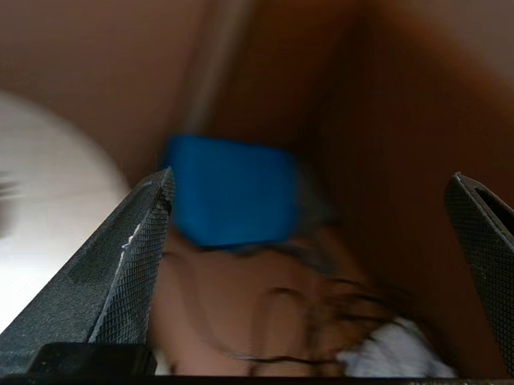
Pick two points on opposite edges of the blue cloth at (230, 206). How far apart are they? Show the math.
True size ~ 22.9 cm
Endpoints: (226, 248), (237, 142)
Size in the image = sqrt((237 - 226)**2 + (248 - 142)**2) = 107 px
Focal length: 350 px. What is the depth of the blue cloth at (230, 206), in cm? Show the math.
Depth = focal length * true size / size in the image = 350 * 22.9 / 107 = 74.9 cm
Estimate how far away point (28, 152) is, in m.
0.41
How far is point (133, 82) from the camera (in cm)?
62.9
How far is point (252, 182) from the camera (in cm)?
75.9
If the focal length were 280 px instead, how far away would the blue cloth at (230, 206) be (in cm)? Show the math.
Depth = focal length * true size / size in the image = 280 * 22.9 / 107 = 59.9 cm
